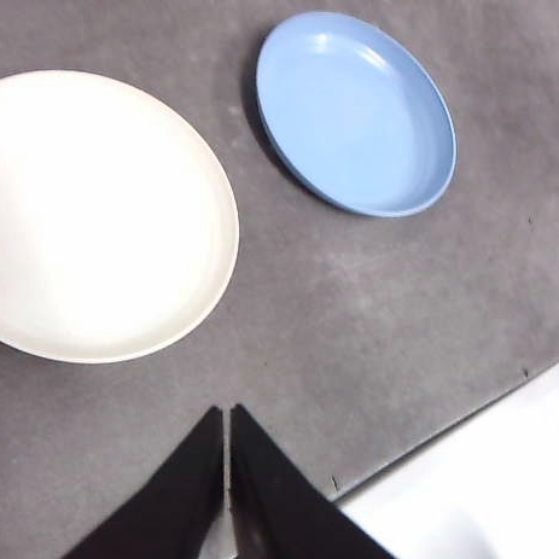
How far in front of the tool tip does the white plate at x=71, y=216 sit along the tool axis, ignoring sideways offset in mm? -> 258
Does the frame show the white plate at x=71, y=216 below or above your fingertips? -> above
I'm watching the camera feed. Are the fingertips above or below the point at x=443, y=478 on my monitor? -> above
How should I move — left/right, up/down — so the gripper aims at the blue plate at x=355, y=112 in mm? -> 115 right / 47 up
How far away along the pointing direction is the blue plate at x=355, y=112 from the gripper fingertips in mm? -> 420
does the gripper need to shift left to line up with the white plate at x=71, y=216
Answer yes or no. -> yes
